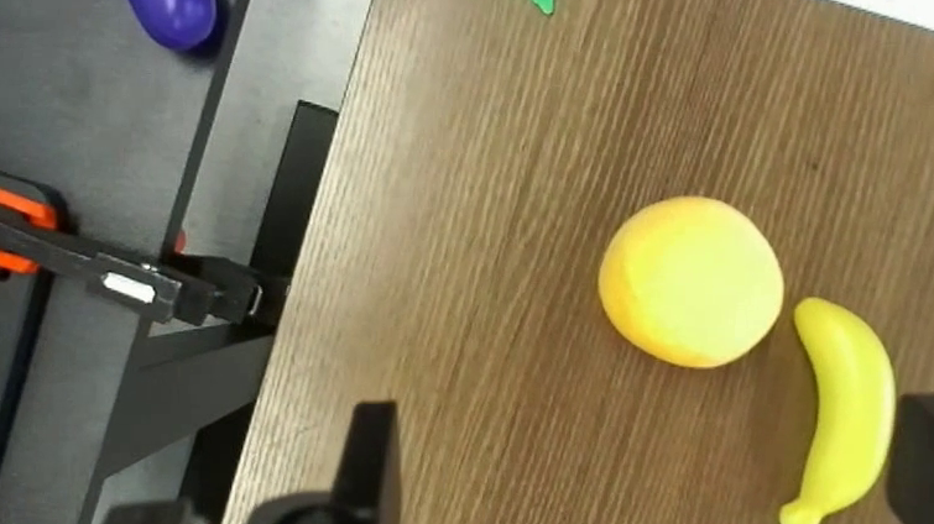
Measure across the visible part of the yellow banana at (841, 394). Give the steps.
True size ≈ 8.5 cm
Edge pixels: (833, 513), (848, 310)
Apparent size = sqrt((848 - 833)^2 + (513 - 310)^2) = 204 px
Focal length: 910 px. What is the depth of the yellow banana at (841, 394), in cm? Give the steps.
Distance from the camera = focal length * true size / apparent size = 910 * 8.5 / 204 = 37.9 cm
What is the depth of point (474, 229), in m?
0.389
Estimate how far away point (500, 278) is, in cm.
39.1
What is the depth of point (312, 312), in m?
0.391
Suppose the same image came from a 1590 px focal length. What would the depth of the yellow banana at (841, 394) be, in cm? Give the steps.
Distance from the camera = focal length * true size / apparent size = 1590 * 8.5 / 204 = 66.2 cm
